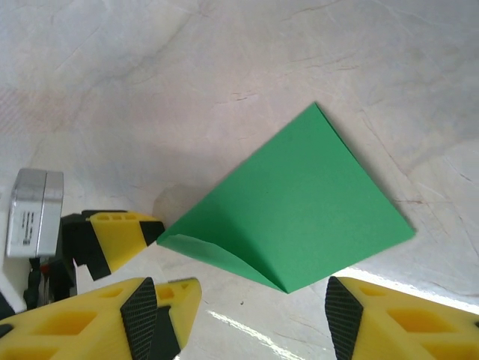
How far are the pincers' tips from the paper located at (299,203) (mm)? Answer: Measured at the fingertips, my distance to the paper located at (299,203) is 112 millimetres.
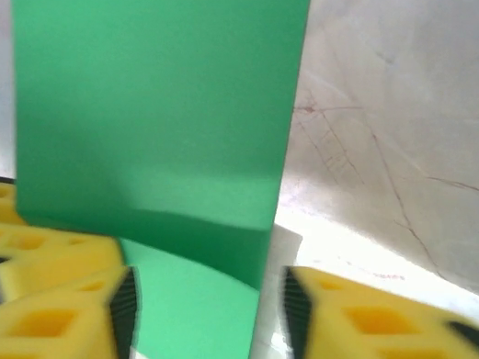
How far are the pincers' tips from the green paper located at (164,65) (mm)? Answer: Measured at the fingertips, my distance to the green paper located at (164,65) is 71 millimetres.
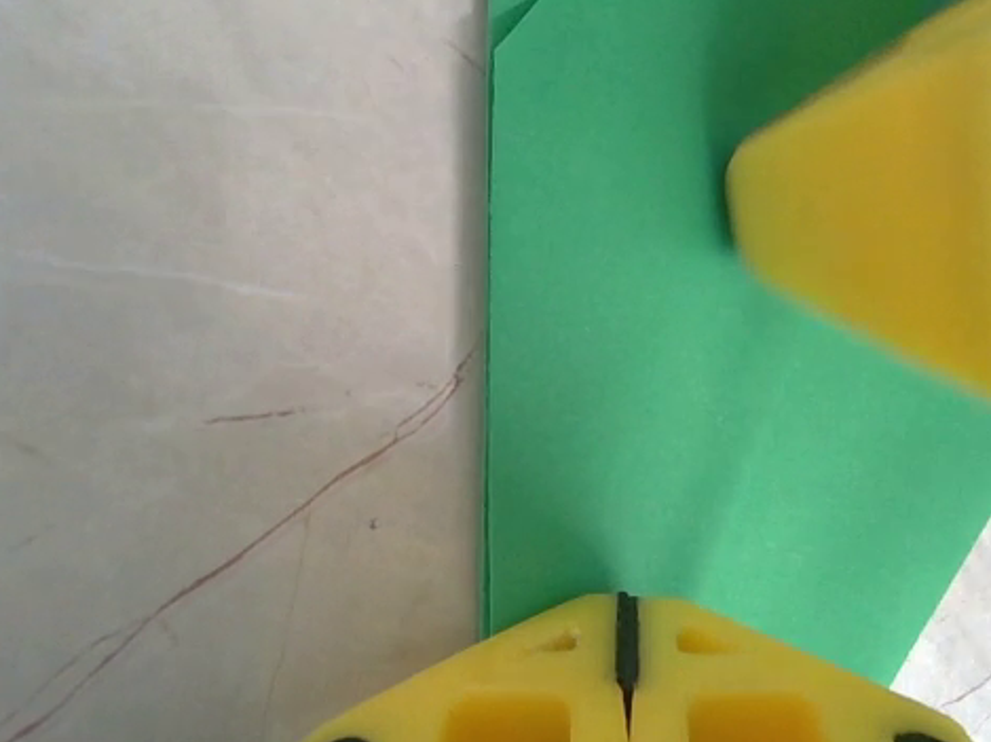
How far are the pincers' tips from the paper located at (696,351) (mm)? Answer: Measured at the fingertips, my distance to the paper located at (696,351) is 34 millimetres.
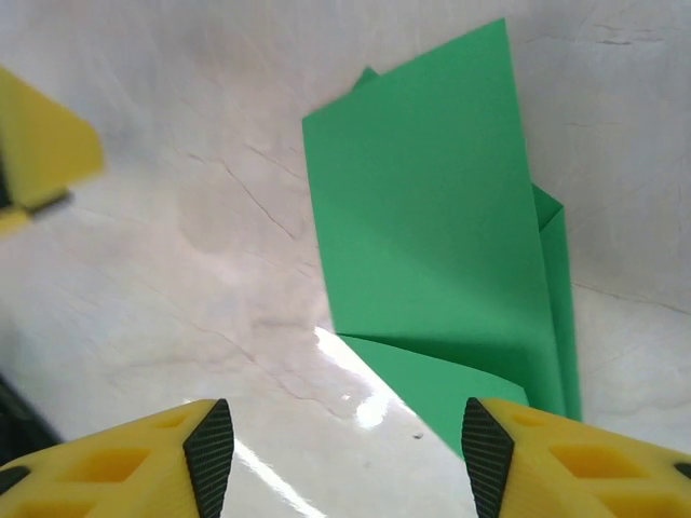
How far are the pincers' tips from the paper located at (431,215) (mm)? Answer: Measured at the fingertips, my distance to the paper located at (431,215) is 90 millimetres.
